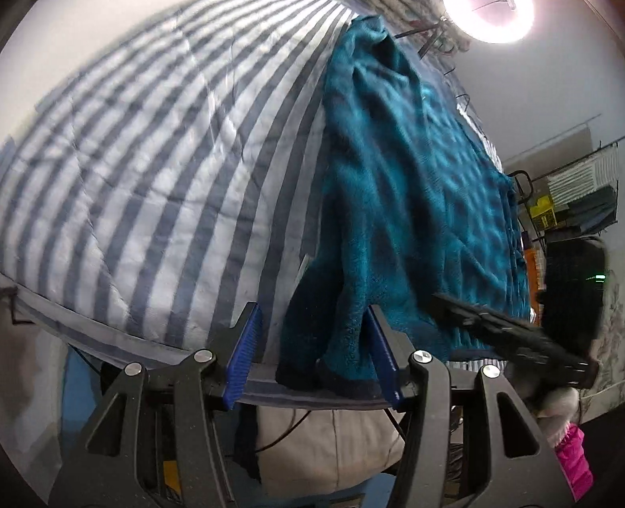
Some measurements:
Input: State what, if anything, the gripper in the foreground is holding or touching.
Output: The right-hand gripper appears to be touching the edge of the teal fabric, and the left one is not holding anything.
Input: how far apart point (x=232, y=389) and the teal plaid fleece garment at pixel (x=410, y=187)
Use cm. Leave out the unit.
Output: 19.2
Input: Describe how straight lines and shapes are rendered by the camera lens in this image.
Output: The wide-angle lens bends them into strong fisheye curves.
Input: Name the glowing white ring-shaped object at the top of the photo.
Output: A ceiling light
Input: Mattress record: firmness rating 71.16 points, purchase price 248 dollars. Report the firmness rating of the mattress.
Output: 71.16 points
